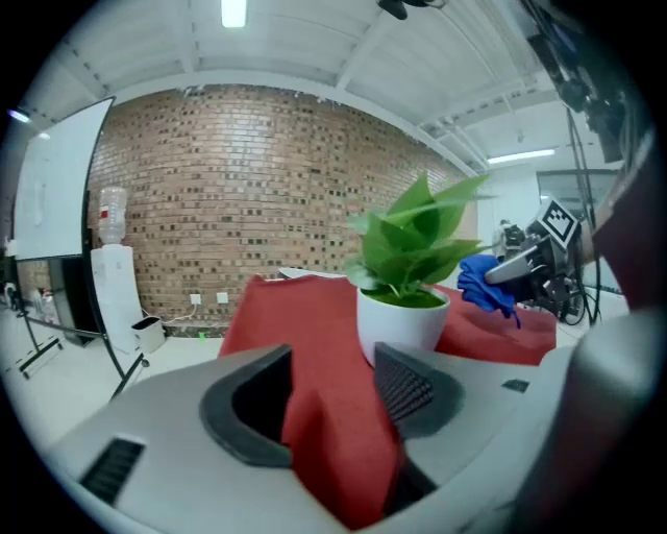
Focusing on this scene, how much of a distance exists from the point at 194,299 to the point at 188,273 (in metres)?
0.26

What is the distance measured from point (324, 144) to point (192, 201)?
1.46m

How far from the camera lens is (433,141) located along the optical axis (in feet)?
6.95

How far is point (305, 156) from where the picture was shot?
4.783 ft

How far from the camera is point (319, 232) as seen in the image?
1.61 metres

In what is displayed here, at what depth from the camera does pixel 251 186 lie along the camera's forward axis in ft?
4.27

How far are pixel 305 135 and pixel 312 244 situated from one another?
1.20m

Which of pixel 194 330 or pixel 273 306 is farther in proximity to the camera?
pixel 194 330

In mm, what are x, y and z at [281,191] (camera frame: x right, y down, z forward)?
(-511, -681, 1417)

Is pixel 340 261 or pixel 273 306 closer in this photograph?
pixel 273 306

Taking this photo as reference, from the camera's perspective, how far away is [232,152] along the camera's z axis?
3.879 ft

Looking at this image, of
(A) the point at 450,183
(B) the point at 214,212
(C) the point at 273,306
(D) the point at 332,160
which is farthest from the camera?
(A) the point at 450,183

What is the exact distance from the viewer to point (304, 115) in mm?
1381

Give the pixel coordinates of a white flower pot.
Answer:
(401, 326)

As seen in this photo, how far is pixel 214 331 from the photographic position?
129.1 centimetres

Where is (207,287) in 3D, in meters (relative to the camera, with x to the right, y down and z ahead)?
(-1.206, 0.244, 1.262)

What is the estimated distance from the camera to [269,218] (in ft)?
4.61

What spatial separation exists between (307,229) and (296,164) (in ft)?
2.26
